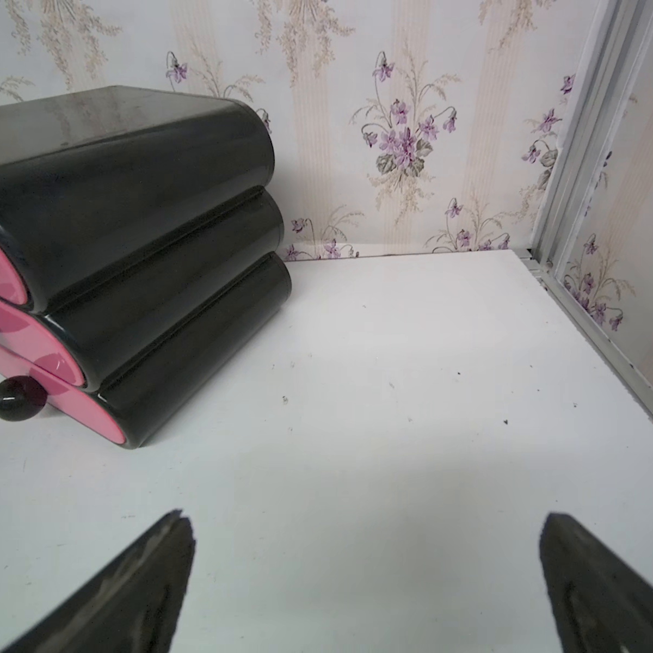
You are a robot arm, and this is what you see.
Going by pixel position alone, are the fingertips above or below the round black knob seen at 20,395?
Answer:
Below
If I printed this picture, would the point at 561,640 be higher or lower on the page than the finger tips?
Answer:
Lower
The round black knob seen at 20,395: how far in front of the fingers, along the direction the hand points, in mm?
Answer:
Roughly 144 mm
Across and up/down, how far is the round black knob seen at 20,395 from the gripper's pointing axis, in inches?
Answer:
Left by 9.4 in and down by 2.7 in
